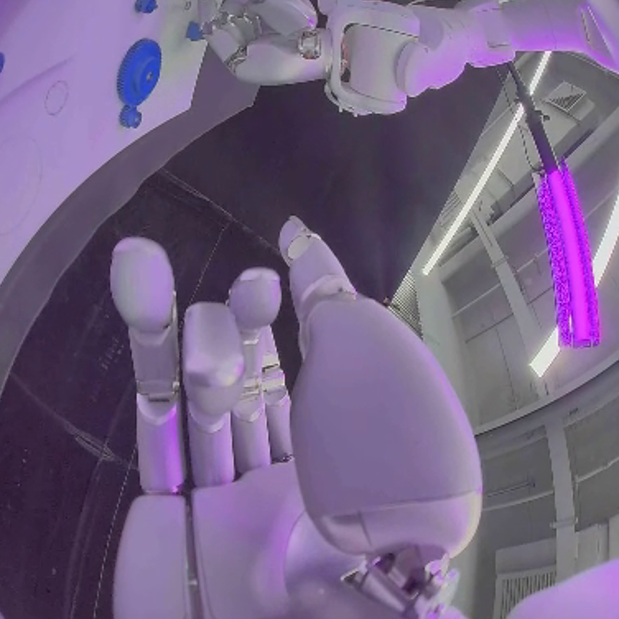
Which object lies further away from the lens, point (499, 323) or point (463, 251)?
point (463, 251)
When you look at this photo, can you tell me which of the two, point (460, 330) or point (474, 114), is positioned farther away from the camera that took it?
point (460, 330)
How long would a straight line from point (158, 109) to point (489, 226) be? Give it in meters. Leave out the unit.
3.62
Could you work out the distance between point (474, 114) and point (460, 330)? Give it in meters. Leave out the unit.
2.24
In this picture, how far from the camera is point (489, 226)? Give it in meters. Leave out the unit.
2.47
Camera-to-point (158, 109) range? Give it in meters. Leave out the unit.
0.22
